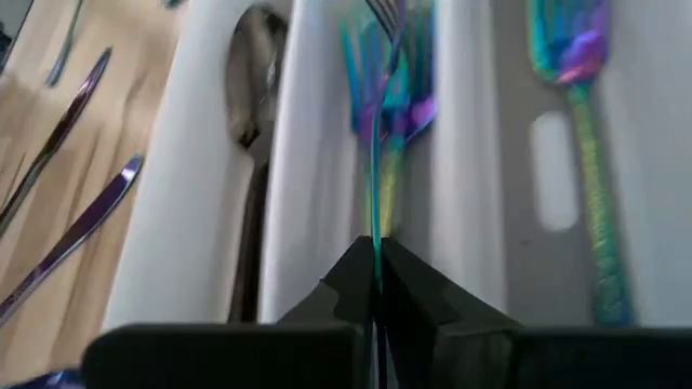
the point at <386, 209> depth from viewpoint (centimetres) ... 13.9
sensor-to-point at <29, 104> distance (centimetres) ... 35.6
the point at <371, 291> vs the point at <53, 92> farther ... point at <53, 92>
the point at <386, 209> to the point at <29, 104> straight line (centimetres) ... 41.3
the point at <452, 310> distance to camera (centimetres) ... 6.3
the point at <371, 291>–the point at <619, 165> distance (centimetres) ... 9.6
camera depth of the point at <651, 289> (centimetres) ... 10.0
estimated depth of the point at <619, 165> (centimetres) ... 11.3
